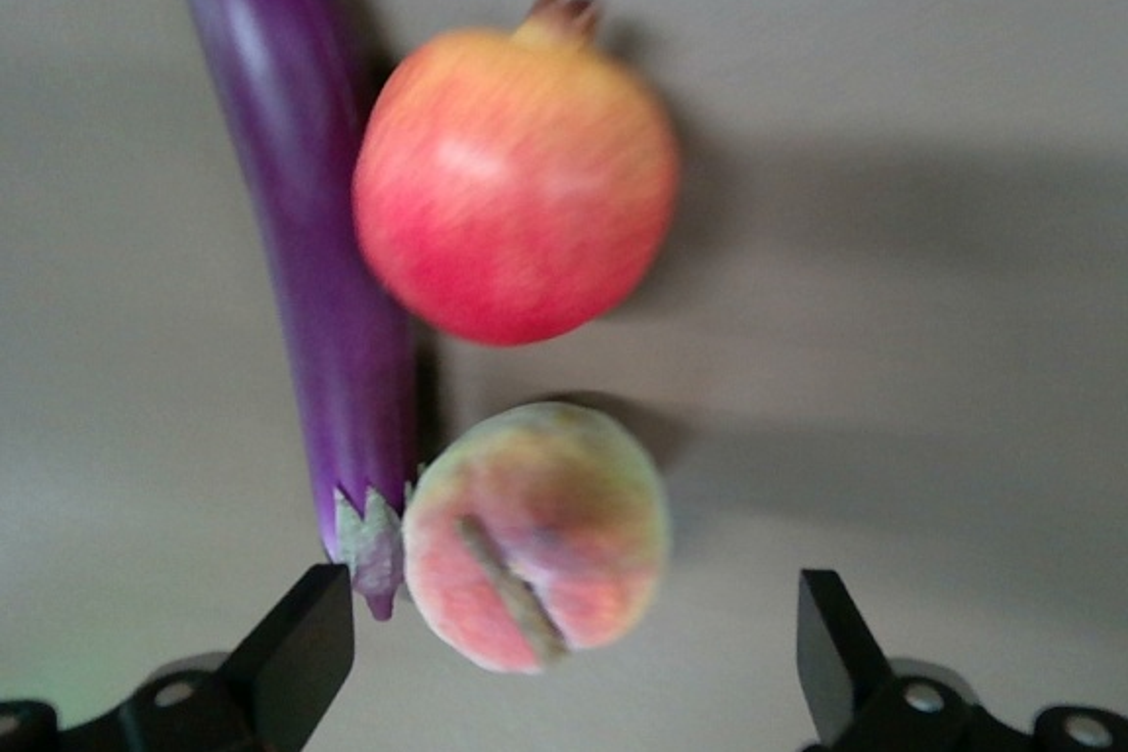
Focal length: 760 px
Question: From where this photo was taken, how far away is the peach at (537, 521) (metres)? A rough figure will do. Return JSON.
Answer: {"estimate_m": 0.20}

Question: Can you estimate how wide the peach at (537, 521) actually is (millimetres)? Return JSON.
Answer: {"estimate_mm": 74}

